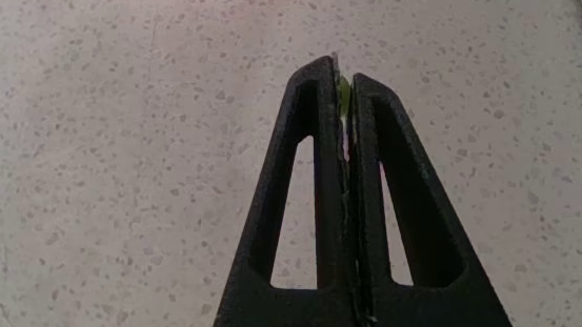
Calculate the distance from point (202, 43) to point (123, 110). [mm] Approximately 52 mm.
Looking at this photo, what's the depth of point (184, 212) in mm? Approximately 309 mm.
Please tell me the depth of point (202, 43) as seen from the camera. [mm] Approximately 342 mm.
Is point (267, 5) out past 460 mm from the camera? No.
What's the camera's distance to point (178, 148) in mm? Approximately 321 mm.
